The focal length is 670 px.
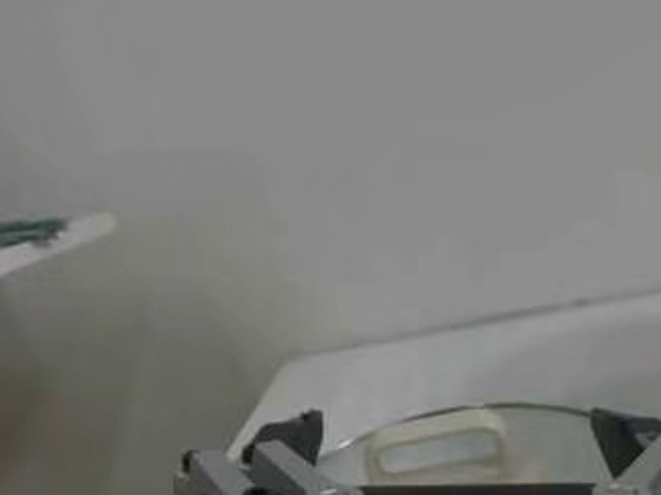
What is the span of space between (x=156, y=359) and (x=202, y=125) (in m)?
0.282

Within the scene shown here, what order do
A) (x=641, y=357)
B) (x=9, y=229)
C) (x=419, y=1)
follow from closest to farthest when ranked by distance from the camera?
(x=641, y=357), (x=9, y=229), (x=419, y=1)

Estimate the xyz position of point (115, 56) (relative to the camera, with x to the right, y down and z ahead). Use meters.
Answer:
(-0.220, -0.199, 0.738)

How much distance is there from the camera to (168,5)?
28.11 inches

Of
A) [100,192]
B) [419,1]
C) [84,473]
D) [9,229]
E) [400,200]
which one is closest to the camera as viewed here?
[9,229]

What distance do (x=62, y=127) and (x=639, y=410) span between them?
0.646m

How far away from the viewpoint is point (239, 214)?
755 mm

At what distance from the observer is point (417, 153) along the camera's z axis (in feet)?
2.303

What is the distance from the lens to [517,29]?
65.2cm

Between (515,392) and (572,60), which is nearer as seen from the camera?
(515,392)

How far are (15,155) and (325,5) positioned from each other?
1.250ft

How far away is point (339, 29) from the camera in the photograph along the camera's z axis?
0.686 meters

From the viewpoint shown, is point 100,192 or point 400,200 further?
point 100,192

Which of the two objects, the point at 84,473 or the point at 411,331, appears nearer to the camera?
the point at 411,331

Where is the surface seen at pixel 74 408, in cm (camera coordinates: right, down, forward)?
(-30.6, 19.6, 85.5)

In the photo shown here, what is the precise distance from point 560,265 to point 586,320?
0.071 m

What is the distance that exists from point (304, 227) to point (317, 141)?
9.4 cm

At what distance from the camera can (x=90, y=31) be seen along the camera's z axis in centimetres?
73.6

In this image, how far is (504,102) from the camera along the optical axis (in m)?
0.671

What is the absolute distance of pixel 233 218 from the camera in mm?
758

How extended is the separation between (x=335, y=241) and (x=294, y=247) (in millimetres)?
46

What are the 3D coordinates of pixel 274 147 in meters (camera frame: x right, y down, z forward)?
(-0.057, -0.105, 0.729)

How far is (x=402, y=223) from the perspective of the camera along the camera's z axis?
2.373 feet
